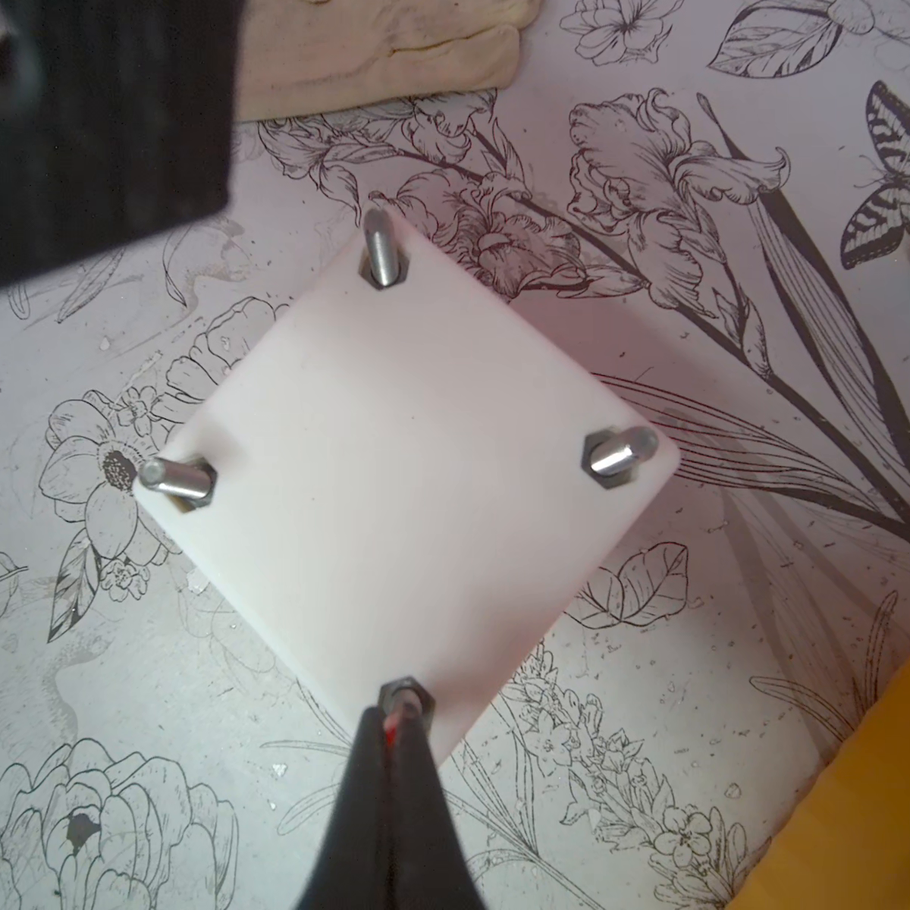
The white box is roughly 11 centimetres across.
